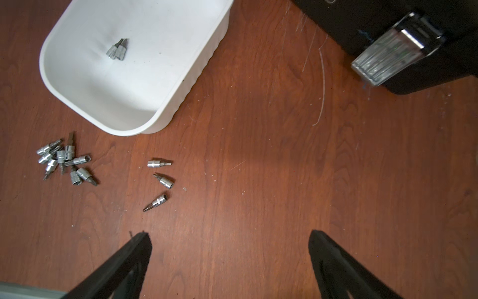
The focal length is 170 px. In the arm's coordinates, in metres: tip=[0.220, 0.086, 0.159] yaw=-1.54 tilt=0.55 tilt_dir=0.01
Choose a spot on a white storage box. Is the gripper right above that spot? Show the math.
White storage box: pixel (128, 95)
Spot straight below the gripper: (231, 194)
Gap right in the picture ~ -0.158 m
Gap up in the picture ~ 0.137 m
Picture right, in the arm's axes = (cos(yaw), sin(yaw)) = (cos(-1.54), sin(-1.54)) = (0.031, -1.000)
Picture up, in the arm's axes = (-sin(yaw), cos(yaw)) = (1.000, 0.031)
Move = gap right * picture right + gap up * picture up = -0.158 * (0.031, -1.000) + 0.137 * (1.000, 0.031) = (0.132, 0.162) m
Goal = tip + move = (0.220, 0.086) + (0.132, 0.162) = (0.352, 0.248) m
Distance to move = sqrt(0.132**2 + 0.162**2) = 0.209 m
Lined up (within 0.02 m)? 0.209 >= 0.02, so no
